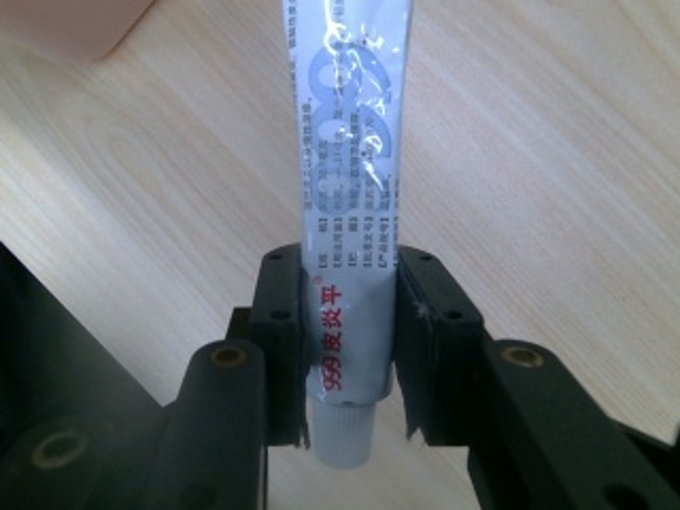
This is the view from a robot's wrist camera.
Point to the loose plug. no loose plug in view
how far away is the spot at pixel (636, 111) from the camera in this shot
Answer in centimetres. 18.1
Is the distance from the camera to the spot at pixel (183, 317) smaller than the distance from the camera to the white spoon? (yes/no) no white spoon visible
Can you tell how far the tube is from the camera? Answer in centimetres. 8.7
